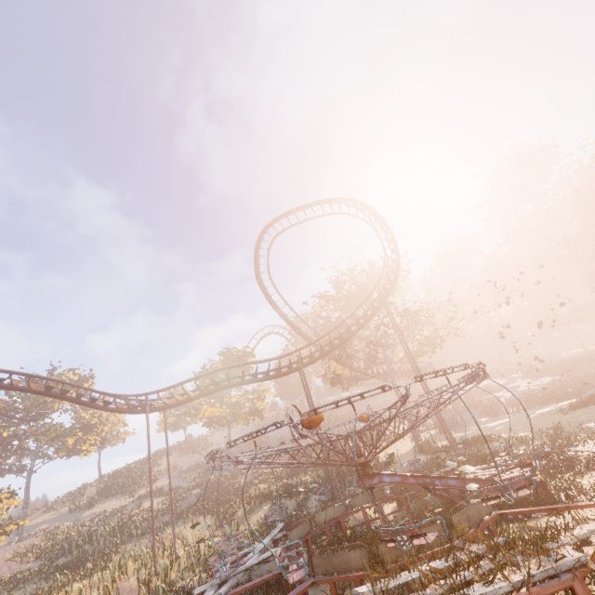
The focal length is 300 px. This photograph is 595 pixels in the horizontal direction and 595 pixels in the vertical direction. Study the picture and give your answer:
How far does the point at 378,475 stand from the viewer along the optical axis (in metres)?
9.84

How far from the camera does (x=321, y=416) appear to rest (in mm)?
7285

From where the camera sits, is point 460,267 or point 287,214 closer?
point 287,214

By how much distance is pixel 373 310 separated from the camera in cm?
2302

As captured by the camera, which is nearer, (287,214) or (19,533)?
(287,214)

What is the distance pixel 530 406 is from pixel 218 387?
102 feet

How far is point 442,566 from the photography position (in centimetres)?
564

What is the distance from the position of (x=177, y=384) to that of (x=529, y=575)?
18.9 meters

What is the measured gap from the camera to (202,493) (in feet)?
110

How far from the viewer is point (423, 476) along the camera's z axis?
9750 mm

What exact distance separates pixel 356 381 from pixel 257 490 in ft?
50.7

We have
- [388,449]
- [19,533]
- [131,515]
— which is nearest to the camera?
[388,449]

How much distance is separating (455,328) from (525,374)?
22.6 metres

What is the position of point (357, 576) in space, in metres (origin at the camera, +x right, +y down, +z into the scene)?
(1.31, 6.10, 6.50)

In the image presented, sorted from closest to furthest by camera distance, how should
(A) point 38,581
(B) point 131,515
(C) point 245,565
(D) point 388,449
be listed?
(C) point 245,565
(A) point 38,581
(D) point 388,449
(B) point 131,515

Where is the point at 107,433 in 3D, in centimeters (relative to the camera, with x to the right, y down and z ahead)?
(-3487, 2498, 5456)

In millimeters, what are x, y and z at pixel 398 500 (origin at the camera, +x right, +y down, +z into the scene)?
(4898, 9863, 14445)

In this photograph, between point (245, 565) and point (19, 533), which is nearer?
point (245, 565)

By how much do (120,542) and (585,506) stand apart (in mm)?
29434

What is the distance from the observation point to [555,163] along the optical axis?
5453 cm

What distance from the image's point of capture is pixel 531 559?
16.0ft

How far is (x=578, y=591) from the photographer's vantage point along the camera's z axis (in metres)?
4.18

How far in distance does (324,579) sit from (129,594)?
13.8m
